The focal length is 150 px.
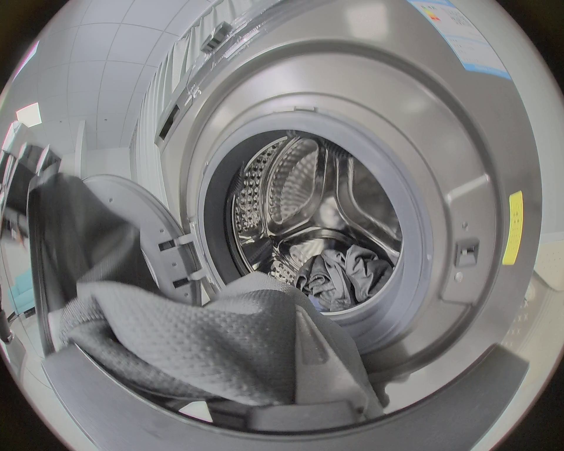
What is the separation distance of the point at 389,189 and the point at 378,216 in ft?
0.998

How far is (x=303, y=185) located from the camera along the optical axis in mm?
446

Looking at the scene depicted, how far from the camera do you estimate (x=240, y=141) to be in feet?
0.512

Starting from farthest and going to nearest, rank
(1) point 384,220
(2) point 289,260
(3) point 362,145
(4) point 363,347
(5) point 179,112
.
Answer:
(2) point 289,260
(1) point 384,220
(5) point 179,112
(4) point 363,347
(3) point 362,145

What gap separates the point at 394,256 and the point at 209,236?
0.442m

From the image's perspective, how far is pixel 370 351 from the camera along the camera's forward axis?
131mm

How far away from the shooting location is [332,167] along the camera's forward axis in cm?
37.3

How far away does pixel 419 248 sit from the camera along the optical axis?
0.295 feet

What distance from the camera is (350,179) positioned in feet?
1.174

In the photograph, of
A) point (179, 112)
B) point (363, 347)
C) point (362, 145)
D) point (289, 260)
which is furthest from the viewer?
point (289, 260)

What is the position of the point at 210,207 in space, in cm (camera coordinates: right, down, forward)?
(-12.0, -2.9, 23.9)

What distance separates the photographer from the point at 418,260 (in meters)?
0.091

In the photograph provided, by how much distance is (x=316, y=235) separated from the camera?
0.454 meters

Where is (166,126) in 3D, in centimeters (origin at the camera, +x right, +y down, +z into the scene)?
(-24.7, -21.2, 24.1)

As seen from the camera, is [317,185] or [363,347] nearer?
[363,347]

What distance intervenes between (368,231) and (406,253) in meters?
0.302

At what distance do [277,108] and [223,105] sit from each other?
0.299 feet

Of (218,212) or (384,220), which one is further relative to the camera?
(384,220)

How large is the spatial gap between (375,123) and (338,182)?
0.961ft

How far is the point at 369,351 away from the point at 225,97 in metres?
0.362

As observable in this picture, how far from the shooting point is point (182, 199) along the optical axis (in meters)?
0.274

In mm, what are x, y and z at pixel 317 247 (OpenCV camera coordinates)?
(109, 70, 467)

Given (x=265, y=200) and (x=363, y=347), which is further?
(x=265, y=200)
